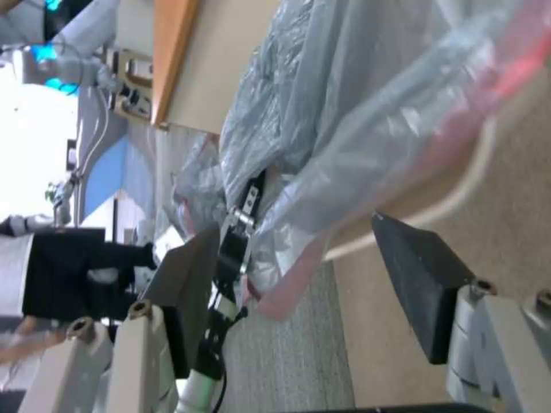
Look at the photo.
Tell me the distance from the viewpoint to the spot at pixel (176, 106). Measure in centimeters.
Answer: 50.7 centimeters
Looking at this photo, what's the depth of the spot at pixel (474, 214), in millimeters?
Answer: 451 millimeters
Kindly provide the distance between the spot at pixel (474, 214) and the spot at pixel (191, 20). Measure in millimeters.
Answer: 490 millimeters
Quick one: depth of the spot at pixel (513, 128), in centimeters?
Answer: 41.4 centimeters
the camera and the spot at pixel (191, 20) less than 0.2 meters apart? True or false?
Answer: False
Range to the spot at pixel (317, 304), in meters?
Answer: 0.759 meters
